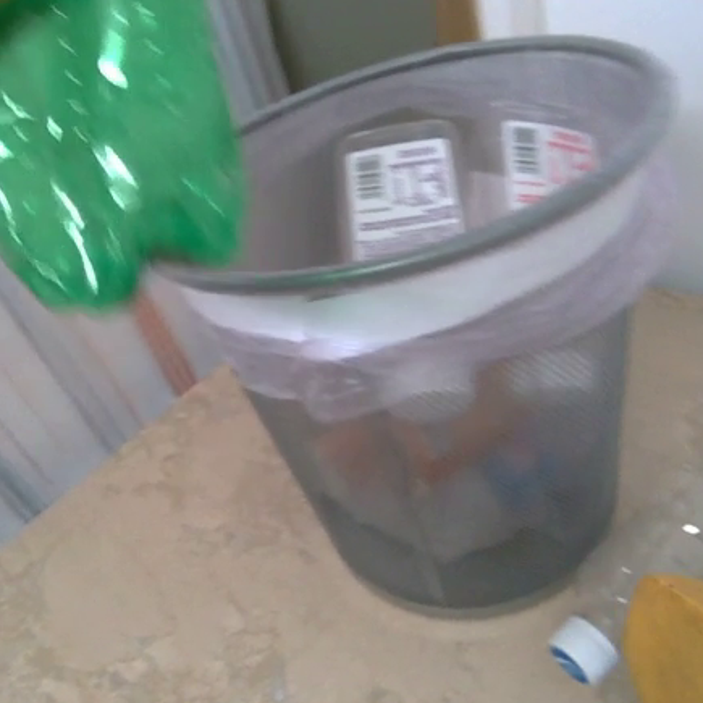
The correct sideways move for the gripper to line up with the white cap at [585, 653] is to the right.
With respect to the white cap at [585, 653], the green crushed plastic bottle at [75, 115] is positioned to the left in the frame.
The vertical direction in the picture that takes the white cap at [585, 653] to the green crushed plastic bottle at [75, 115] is up.
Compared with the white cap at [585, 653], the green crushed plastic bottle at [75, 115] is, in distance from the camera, closer.
